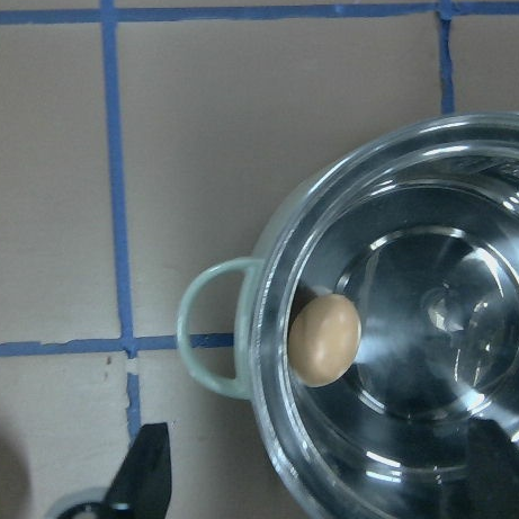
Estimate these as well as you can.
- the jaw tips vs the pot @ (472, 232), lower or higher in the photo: lower
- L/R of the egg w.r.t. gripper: right
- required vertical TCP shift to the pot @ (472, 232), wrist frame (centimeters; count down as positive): -4.8
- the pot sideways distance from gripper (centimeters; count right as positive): 12.0
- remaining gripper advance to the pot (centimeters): 20.0
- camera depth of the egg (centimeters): 30.8
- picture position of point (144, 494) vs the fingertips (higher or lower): lower
